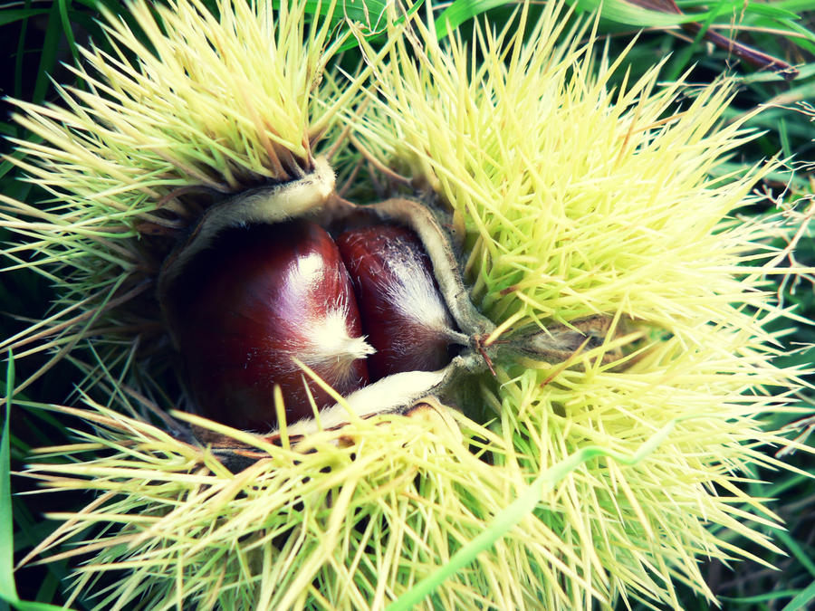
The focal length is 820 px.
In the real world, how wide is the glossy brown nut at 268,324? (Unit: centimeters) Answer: Roughly 2.5 cm
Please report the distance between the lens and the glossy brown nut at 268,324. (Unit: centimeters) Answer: Roughly 9.5 cm
